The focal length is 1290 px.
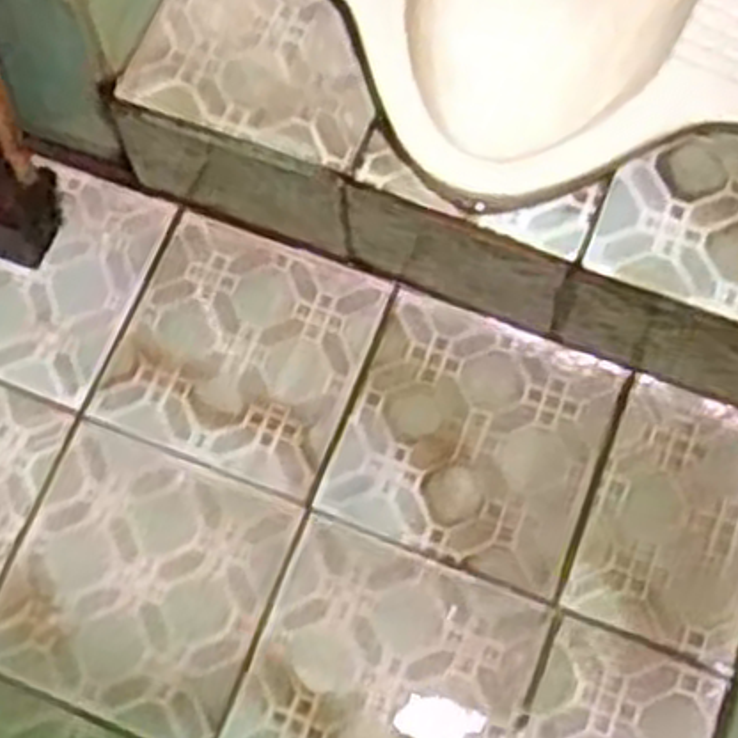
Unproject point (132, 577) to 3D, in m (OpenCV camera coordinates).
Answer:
(-0.186, 0.161, 1.021)

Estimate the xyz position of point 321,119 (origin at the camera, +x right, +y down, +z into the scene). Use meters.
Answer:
(-0.036, -0.191, 0.973)

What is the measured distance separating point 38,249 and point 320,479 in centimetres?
33.0

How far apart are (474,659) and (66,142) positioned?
57.0 centimetres

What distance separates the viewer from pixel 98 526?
1.036 meters

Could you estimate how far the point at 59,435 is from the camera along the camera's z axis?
3.485 ft

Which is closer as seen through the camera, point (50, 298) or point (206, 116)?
point (206, 116)

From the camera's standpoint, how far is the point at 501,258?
0.976 metres

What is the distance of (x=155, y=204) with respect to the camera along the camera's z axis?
3.727ft

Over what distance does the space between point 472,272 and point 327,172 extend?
0.146 m

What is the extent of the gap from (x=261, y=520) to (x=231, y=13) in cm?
40.9

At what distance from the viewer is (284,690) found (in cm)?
99.6

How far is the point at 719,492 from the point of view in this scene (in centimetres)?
103.6

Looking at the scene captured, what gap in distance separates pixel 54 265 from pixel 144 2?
0.830 ft

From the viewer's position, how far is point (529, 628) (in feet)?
3.315

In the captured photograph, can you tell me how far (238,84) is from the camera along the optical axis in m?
0.999

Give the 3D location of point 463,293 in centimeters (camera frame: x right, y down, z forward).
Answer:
(7.8, -6.4, 107.5)

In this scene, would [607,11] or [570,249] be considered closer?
[570,249]

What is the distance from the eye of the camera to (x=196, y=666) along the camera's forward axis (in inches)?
39.40

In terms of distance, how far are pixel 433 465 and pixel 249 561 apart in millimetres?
165
